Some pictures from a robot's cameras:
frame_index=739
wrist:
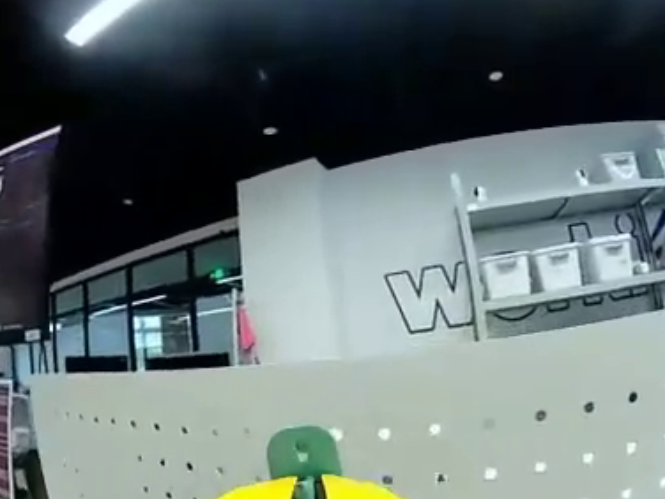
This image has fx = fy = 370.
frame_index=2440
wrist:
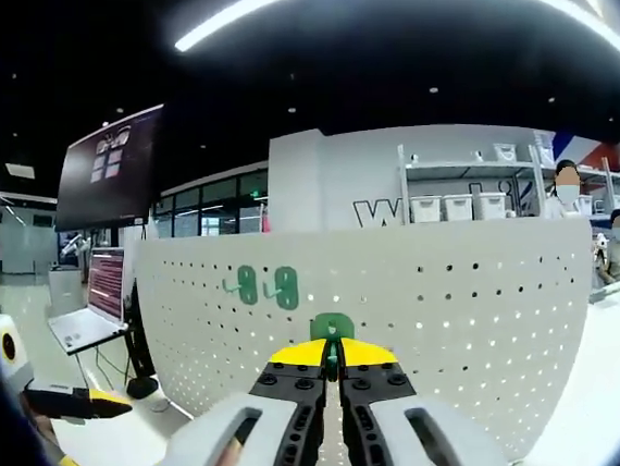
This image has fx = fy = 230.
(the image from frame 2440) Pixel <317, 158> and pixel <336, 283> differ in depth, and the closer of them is pixel <336, 283>.
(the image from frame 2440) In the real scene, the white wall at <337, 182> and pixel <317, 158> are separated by 40 centimetres, point to point.
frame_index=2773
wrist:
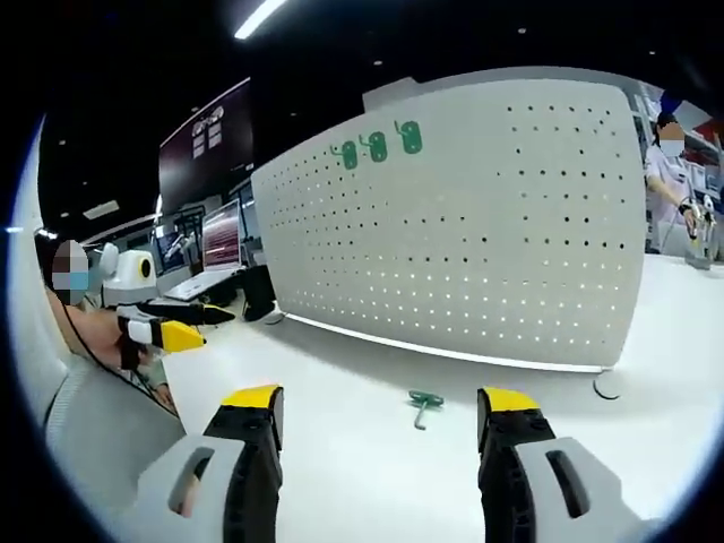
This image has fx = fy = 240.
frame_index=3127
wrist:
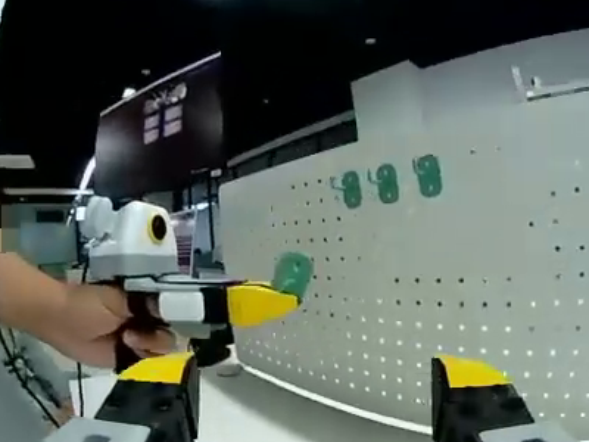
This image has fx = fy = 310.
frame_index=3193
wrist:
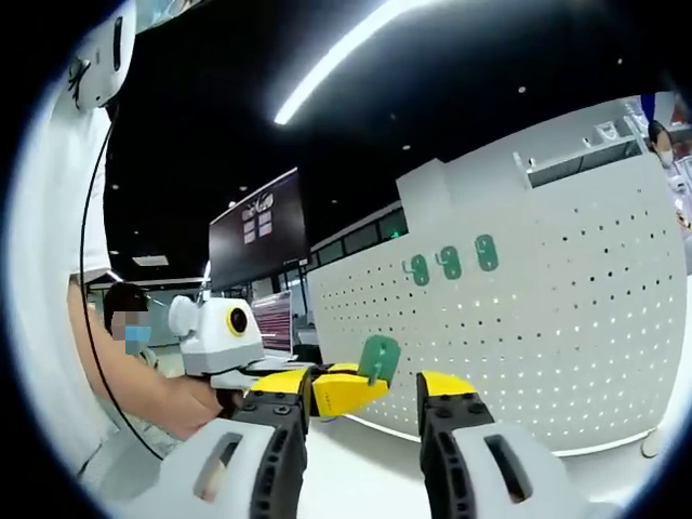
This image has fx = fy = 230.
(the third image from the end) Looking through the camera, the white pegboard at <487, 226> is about 26 centimetres away.
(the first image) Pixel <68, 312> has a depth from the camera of 449 centimetres.
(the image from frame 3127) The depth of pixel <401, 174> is 33 centimetres.
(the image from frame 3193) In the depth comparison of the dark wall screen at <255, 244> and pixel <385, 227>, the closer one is the dark wall screen at <255, 244>.
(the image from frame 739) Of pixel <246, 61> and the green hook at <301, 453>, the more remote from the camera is pixel <246, 61>.
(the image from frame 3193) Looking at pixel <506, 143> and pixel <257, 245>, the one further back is pixel <506, 143>.
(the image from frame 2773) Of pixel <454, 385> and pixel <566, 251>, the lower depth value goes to pixel <566, 251>.
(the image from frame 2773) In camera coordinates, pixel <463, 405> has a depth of 25 centimetres.
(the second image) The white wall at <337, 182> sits 284 centimetres from the camera.
